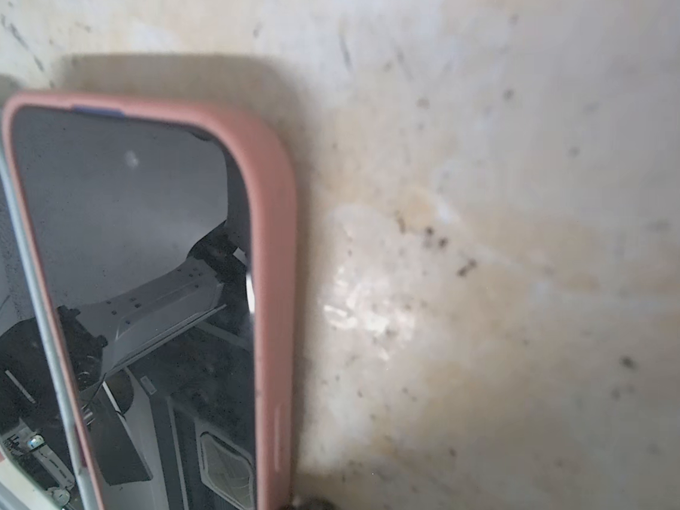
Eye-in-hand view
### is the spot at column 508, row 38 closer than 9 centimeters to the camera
yep

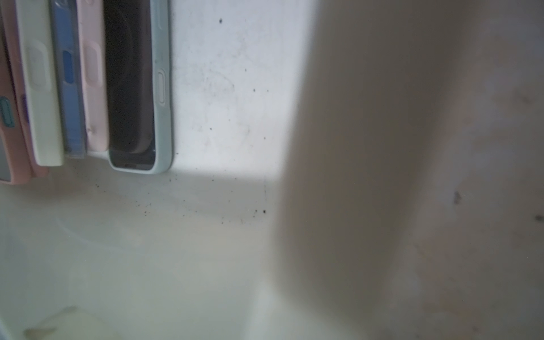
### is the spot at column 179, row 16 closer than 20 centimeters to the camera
yep

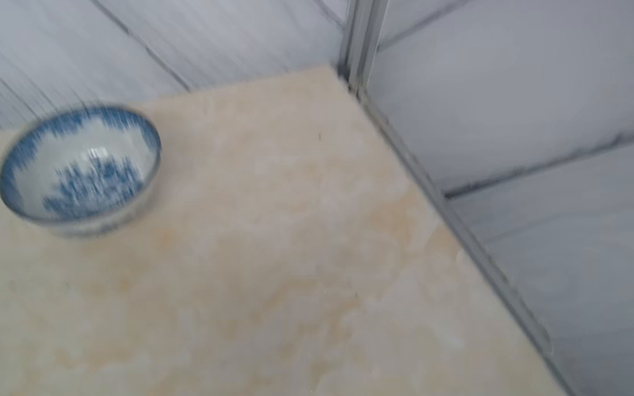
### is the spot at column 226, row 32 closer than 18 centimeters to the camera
nope

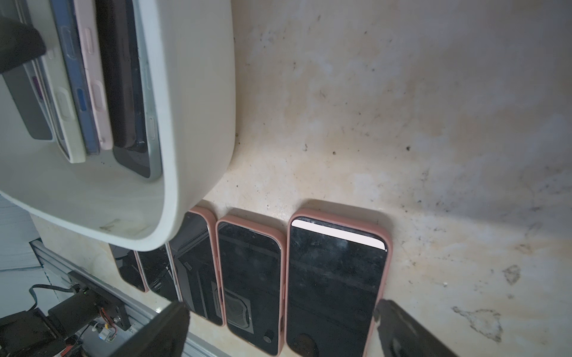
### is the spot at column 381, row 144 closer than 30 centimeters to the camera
yep

